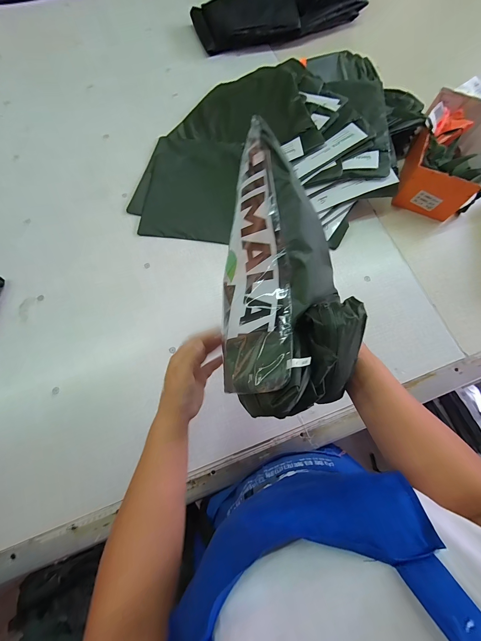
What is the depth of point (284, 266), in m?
0.260
